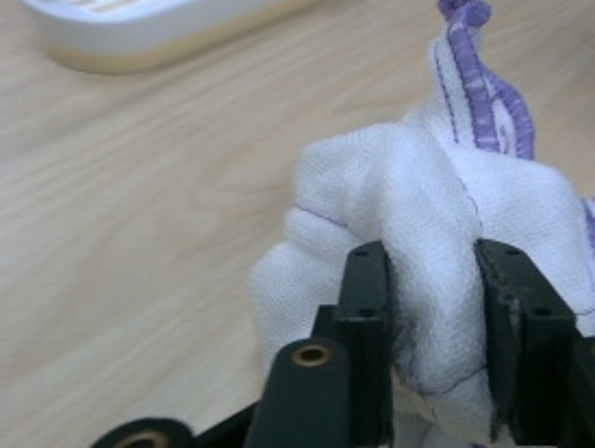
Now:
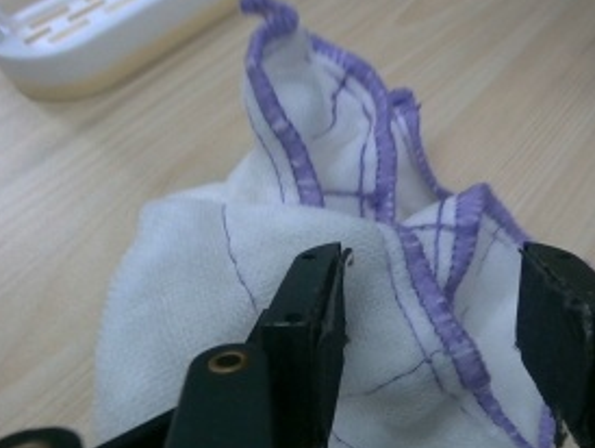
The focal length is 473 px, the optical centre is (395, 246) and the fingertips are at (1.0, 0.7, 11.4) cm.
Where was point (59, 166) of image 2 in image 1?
[101, 136]
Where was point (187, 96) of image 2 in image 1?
[239, 89]
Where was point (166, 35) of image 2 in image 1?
[218, 28]
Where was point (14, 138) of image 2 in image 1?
[43, 101]
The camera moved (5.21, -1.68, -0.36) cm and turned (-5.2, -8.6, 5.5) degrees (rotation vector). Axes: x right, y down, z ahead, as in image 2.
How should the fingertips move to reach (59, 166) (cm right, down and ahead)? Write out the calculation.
Same point in image 1: (101, 136)
Lens distortion: small
With the camera's turn undone = (101, 136) rotated by (5.2, 8.6, -5.5) degrees = (176, 124)
Shift in x = 176 - 59 = 117 px
Pixels from centre = 176 - 395 = -219 px
Depth = (focal length * move right - pixels from centre * move ahead) / shift = (473 * 5.21 - (-219) * (-0.36)) / 117 = (2464.33 - 78.84) / 117 = 2385.49 / 117 = 20.4 cm
Right of the camera ~ -14.7 cm
Down from the camera ~ -3.5 cm
From the fingertips = (right, down, depth) - fingertips = (-14.7, -3.5, 20.4) - (1.0, 0.7, 11.4) = (-15.7, -4.2, 9.0) cm
Between the fingers? no
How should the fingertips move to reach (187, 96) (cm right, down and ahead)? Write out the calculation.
Same point in image 1: (239, 89)
Lens distortion: small
With the camera's turn undone = (239, 89) rotated by (5.2, 8.6, -5.5) degrees = (295, 60)
Shift in x = 295 - 187 = 108 px
Pixels from centre = 295 - 395 = -100 px
Depth = (focal length * move right - pixels from centre * move ahead) / shift = (473 * 5.21 - (-100) * (-0.36)) / 108 = (2464.33 - 36) / 108 = 2428.33 / 108 = 22.5 cm
Right of the camera = (x - centre x) * depth / focal length = (187 - 395) * 22.5 / 473 = -9.9 cm
Down from the camera = (y - centre y) * depth / focal length = (96 - 246) * 22.5 / 473 = -7.1 cm
From the fingertips = (right, down, depth) - fingertips = (-9.9, -7.1, 22.5) - (1.0, 0.7, 11.4) = (-10.9, -7.8, 11.1) cm
Between the fingers? no
